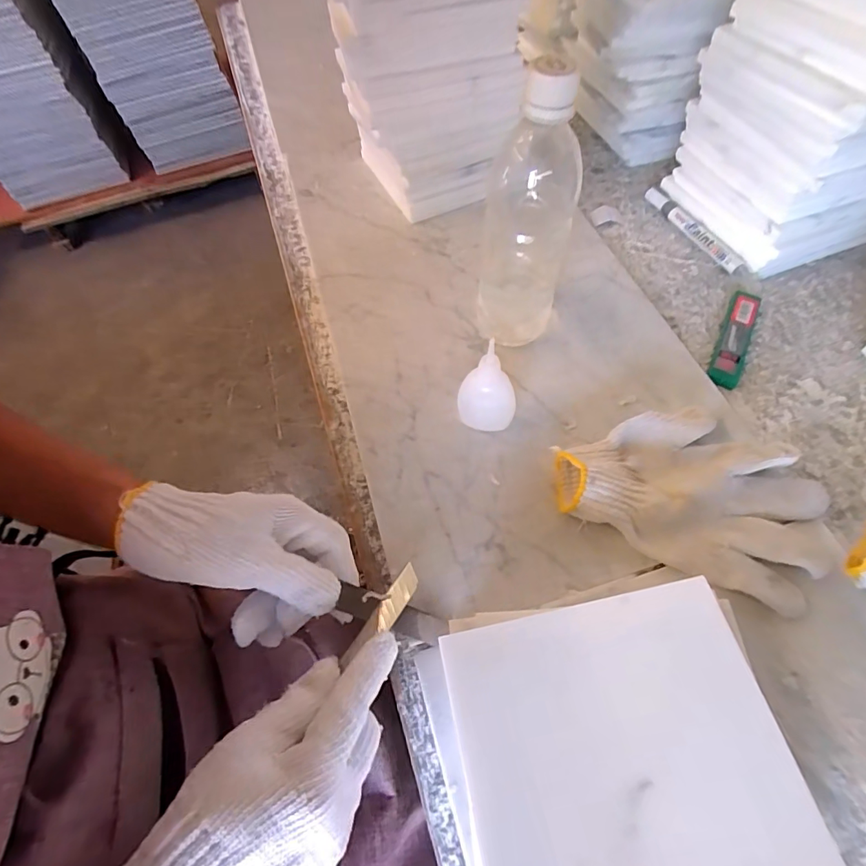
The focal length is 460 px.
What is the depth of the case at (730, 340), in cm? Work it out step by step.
Edge pixels: (749, 293), (720, 387)
Real size across the view ≈ 9.0 cm
Size in pixels = sqrt((749 - 720)^2 + (387 - 293)^2) = 98 px
Distance from the camera = focal length * real size / size in pixels = 460 * 9.0 / 98 = 42.2 cm
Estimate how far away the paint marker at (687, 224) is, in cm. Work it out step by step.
Edge pixels: (647, 190), (738, 269)
Real size across the view ≈ 12.9 cm
Size in pixels = sqrt((738 - 647)^2 + (269 - 190)^2) = 121 px
Distance from the camera = focal length * real size / size in pixels = 460 * 12.9 / 121 = 49.0 cm
